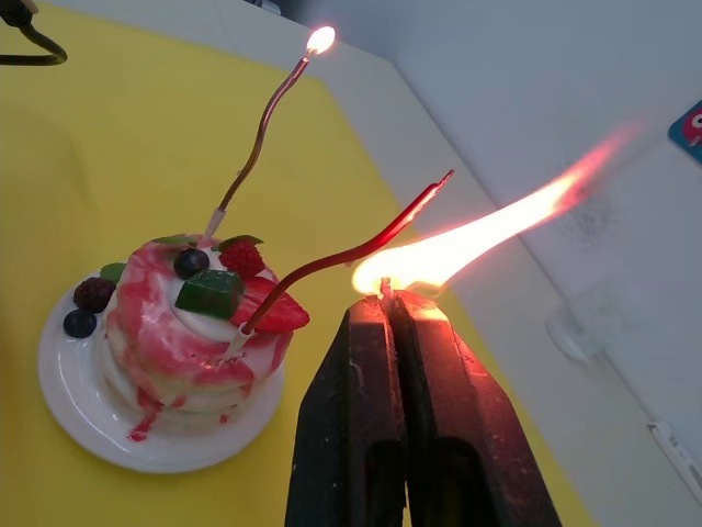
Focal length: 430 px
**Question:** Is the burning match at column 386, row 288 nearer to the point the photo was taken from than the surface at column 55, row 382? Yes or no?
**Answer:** Yes

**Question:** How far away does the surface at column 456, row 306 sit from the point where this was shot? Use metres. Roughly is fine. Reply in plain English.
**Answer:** About 0.43 meters.

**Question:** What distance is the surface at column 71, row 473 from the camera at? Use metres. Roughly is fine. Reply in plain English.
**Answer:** Somewhere near 0.18 meters.

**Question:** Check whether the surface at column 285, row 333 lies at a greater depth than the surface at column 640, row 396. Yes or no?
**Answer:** No

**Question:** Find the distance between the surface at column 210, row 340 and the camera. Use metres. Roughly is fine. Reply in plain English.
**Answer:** 0.17 meters or so.

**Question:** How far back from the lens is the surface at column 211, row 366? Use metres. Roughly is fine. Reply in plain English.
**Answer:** Approximately 0.17 meters.

